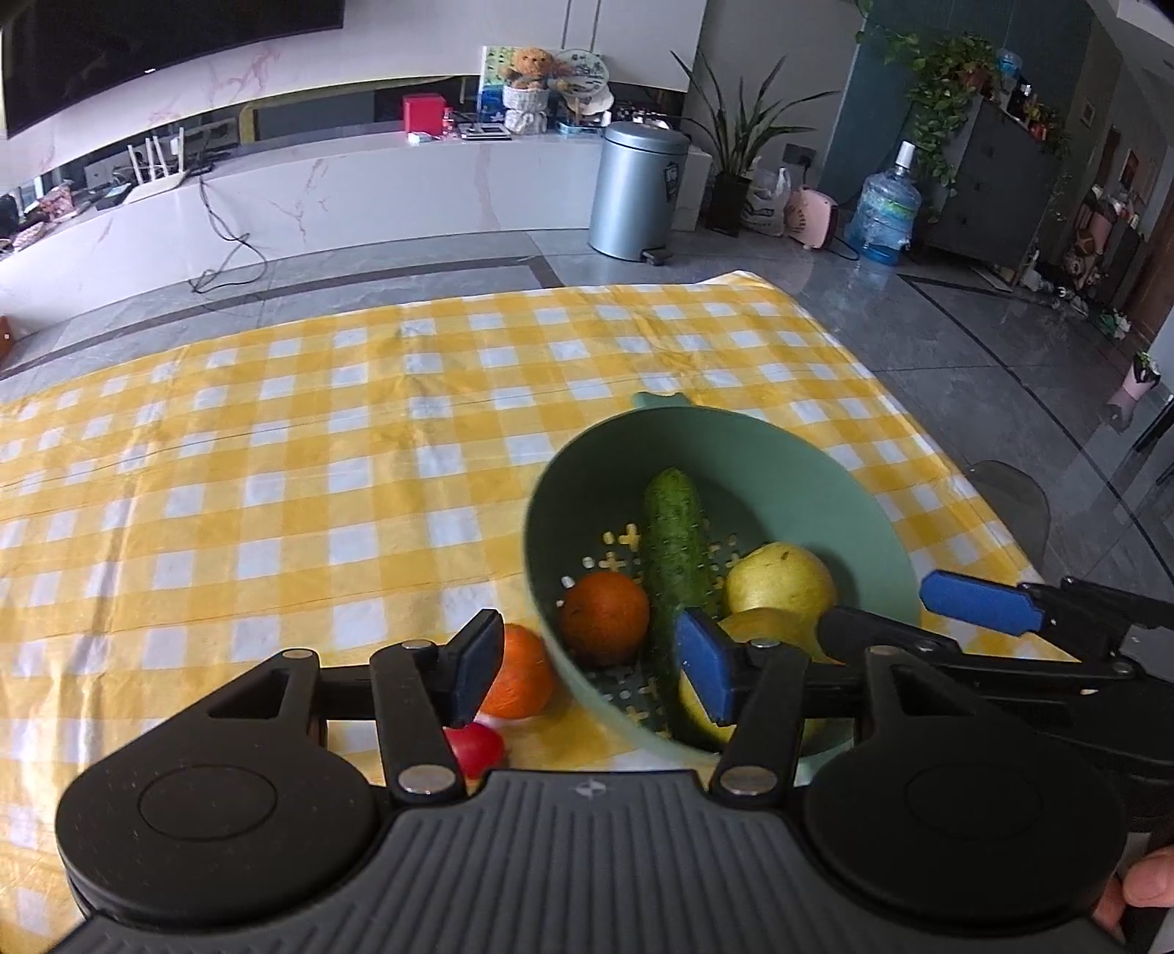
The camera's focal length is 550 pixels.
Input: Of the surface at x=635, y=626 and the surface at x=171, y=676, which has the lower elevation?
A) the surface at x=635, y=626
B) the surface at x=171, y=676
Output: B
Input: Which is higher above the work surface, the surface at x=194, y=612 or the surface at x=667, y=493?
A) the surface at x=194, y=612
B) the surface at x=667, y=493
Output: B
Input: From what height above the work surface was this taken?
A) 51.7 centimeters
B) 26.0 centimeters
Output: B
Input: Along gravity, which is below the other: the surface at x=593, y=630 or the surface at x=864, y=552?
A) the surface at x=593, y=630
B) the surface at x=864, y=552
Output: A
